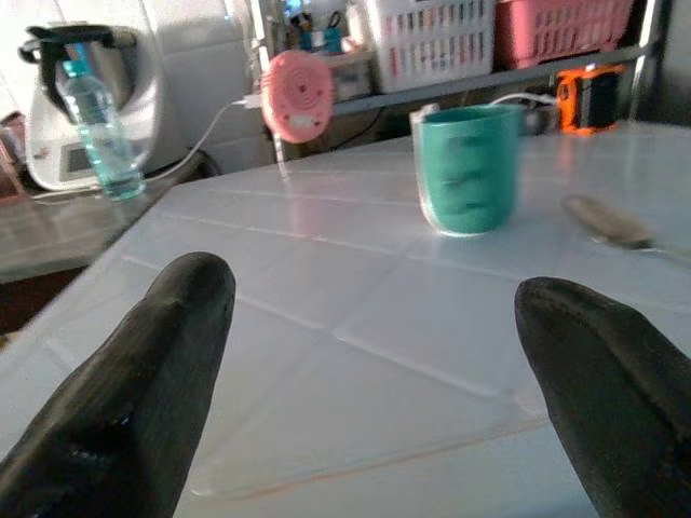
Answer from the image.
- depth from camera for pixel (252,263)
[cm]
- Somewhere near 38.9 cm.
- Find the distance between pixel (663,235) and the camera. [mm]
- Roughly 305 mm from the viewpoint.
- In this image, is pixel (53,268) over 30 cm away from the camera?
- Yes
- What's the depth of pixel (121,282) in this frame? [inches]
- Roughly 16.1 in.
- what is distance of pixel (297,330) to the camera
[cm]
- Looks like 27.5 cm.
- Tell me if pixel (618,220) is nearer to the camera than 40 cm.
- Yes
